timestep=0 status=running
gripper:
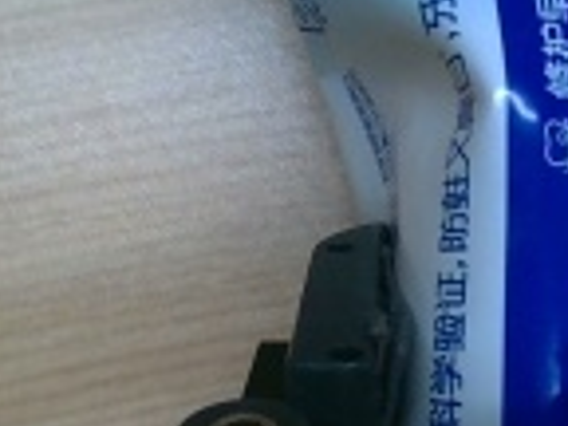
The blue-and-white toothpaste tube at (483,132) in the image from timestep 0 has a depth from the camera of 7.5 cm.
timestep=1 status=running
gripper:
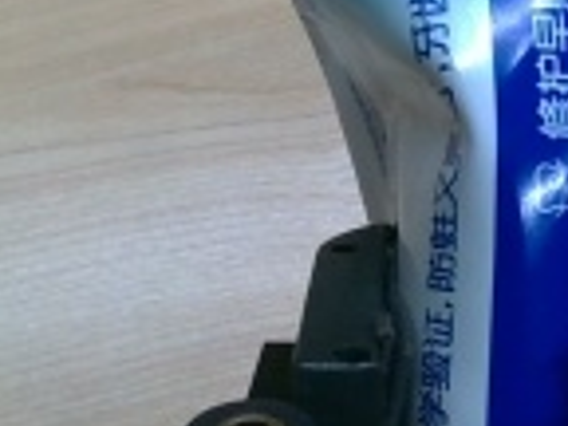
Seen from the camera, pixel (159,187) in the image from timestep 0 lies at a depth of 12.3 cm.
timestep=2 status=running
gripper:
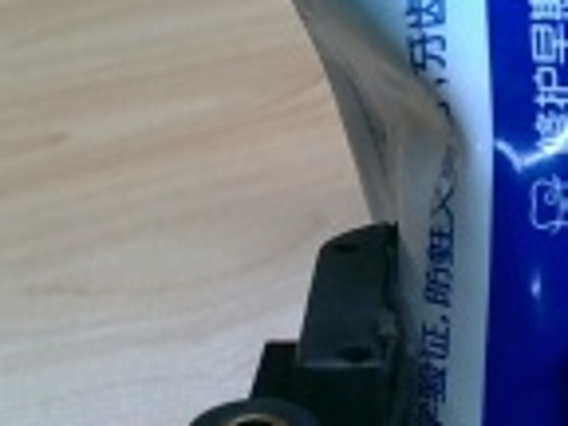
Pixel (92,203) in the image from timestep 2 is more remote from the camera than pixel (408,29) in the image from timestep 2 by 22.1 cm.
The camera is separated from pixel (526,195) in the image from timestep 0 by 7.5 cm.
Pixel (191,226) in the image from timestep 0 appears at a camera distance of 12.2 cm.
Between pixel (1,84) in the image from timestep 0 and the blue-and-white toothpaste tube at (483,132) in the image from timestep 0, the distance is 7.9 cm.
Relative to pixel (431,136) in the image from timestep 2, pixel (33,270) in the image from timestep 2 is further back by 20.3 cm.
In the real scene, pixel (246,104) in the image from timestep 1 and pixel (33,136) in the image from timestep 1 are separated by 5.4 cm, point to point.
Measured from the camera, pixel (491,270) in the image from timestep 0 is 7.5 cm away.
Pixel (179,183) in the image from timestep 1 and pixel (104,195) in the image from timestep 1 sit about 1.8 cm from each other.
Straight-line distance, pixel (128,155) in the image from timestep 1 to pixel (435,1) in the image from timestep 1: 15.5 cm.
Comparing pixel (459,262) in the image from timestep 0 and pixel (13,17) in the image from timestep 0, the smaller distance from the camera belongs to pixel (459,262) in the image from timestep 0.
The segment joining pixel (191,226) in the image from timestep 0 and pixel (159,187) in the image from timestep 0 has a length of 0.7 cm.
